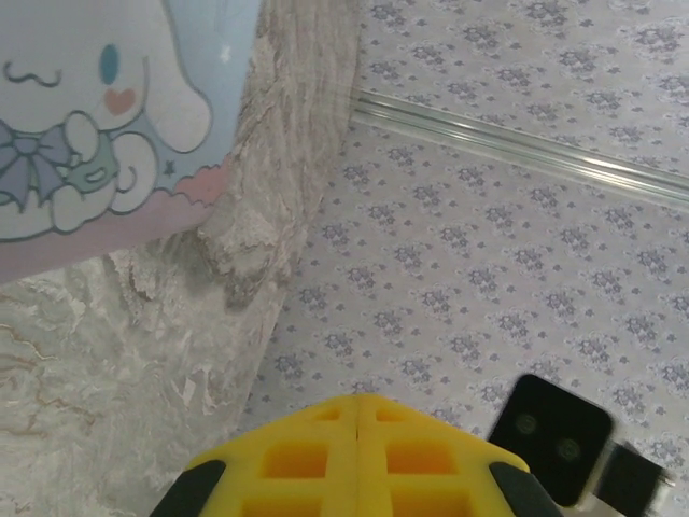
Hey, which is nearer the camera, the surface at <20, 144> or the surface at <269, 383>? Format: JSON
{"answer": "surface at <20, 144>"}
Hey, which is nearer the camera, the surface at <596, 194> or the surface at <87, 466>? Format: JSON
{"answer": "surface at <87, 466>"}
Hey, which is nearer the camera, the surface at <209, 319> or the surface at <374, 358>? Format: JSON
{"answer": "surface at <209, 319>"}
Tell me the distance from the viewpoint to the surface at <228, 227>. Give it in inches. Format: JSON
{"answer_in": 14.3}
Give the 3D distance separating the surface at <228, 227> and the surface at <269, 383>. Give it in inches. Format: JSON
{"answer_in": 15.1}
